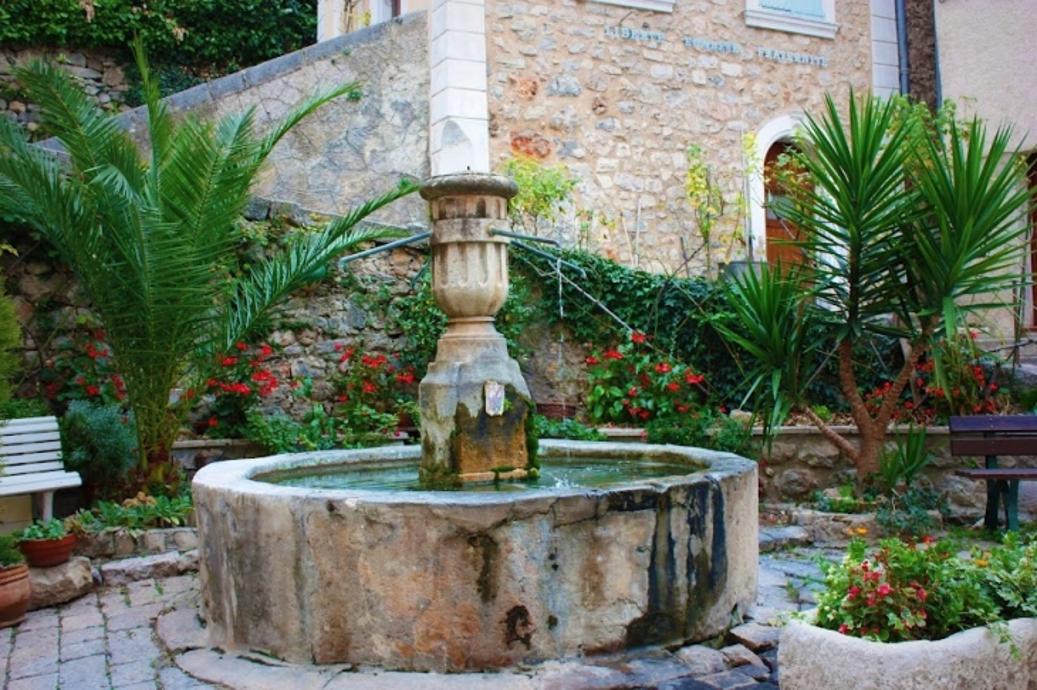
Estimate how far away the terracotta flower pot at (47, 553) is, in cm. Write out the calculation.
Edges: (19, 549), (76, 541)
Actual span ≈ 28.2 cm
Apparent span = √((76 − 19)² + (549 − 541)²) = 58 px
Focal length ≈ 970 px
Depth = focal length × actual span / apparent span = 970 × 28.2 / 58 = 471.6 cm
